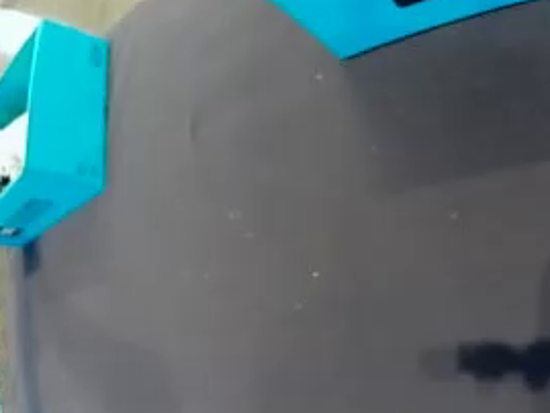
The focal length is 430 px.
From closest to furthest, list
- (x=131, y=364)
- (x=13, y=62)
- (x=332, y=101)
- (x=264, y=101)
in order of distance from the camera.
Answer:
(x=332, y=101)
(x=264, y=101)
(x=131, y=364)
(x=13, y=62)

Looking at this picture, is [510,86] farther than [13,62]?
No

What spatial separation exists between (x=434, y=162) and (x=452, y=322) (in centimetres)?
12.7

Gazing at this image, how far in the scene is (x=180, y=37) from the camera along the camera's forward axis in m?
0.570

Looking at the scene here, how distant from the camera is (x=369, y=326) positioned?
342mm

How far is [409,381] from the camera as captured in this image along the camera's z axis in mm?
311

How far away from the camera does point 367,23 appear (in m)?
0.345

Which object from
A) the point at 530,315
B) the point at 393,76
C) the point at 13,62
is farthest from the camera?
the point at 13,62

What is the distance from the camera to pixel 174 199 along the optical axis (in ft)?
1.694

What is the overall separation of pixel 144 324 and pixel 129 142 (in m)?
0.264

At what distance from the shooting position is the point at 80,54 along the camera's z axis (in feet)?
2.141

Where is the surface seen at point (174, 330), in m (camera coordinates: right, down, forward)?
(-0.117, 0.144, 0.480)

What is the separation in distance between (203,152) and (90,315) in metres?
0.319

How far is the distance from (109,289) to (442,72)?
50.5cm

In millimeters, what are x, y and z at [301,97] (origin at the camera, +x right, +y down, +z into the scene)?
(28, -111, 426)

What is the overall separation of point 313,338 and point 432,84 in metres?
0.247

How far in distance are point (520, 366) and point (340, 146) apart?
24.1cm

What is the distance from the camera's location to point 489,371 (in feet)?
0.903

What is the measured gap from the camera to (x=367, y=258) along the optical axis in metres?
0.355

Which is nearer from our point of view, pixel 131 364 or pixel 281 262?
pixel 281 262

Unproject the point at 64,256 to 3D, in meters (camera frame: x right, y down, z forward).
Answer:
(-0.364, 0.078, 0.679)

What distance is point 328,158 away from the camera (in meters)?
0.396

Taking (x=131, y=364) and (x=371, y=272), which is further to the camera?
(x=131, y=364)
